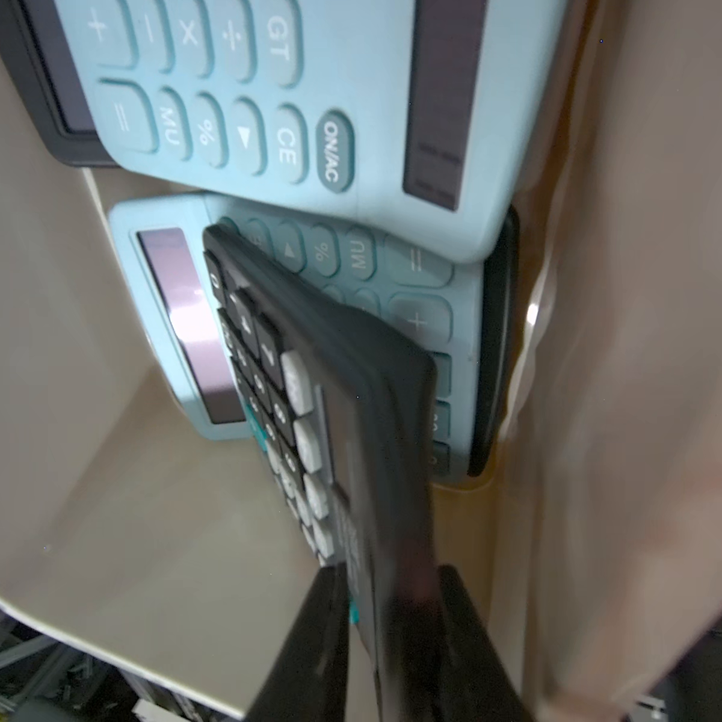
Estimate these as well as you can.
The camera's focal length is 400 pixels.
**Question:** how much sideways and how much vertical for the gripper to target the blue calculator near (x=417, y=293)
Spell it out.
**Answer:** Right zero inches, then up two inches.

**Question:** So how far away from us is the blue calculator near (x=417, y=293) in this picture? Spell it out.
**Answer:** Six inches.

